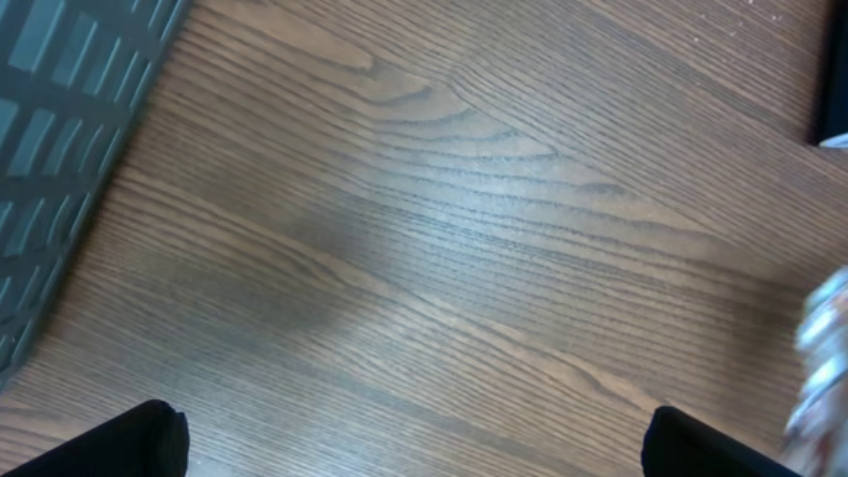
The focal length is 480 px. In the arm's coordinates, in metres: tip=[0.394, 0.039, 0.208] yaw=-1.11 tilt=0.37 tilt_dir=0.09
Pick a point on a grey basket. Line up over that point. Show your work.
Grey basket: at (51, 60)
Spot straight below the gripper: (358, 275)
Gap right in the picture ≈ -0.108 m
Gap up in the picture ≈ 0.091 m
Picture right, in the arm's axes = (cos(yaw), sin(yaw)) = (cos(-1.11), sin(-1.11)) = (0.445, -0.896)
Picture up, in the arm's axes = (-sin(yaw), cos(yaw)) = (0.896, 0.445)
Move = gap right · picture right + gap up · picture up = -0.108 · (0.445, -0.896) + 0.091 · (0.896, 0.445) = (0.033, 0.137) m
New position = tip + move = (0.394, 0.039) + (0.033, 0.137) = (0.427, 0.176) m
Length of the move = √(0.033² + 0.137²) = 0.141 m
Lined up to begin with (within 0.02 m)? 0.141 ≥ 0.02, so no
